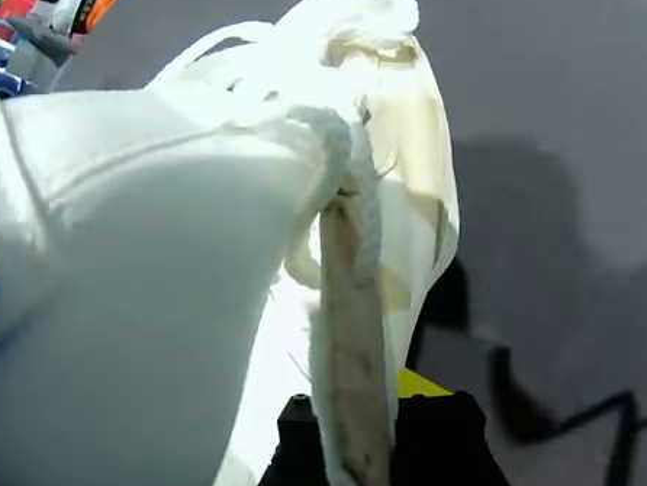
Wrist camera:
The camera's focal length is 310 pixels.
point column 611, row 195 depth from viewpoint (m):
0.146
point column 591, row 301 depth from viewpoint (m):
0.148
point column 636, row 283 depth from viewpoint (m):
0.135
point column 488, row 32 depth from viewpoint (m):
0.179
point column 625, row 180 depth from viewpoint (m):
0.141
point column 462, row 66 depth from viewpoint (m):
0.186
